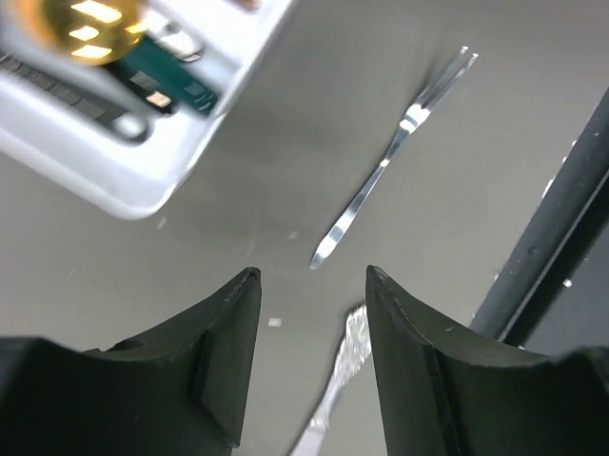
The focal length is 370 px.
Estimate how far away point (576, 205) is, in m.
0.208
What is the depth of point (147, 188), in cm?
18.9
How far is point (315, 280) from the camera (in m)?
0.219
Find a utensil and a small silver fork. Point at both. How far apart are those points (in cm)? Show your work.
Utensil: at (354, 351), depth ≈ 24.1 cm
Small silver fork: at (417, 113), depth ≈ 17.8 cm
Difference in the image plane ≈ 13.8 cm
Depth difference = 24.1 − 17.8 = 6.3 cm
Distance = √(difference in the image plane² + depth difference²) = √(13.8² + 6.3²) = 15.2 cm
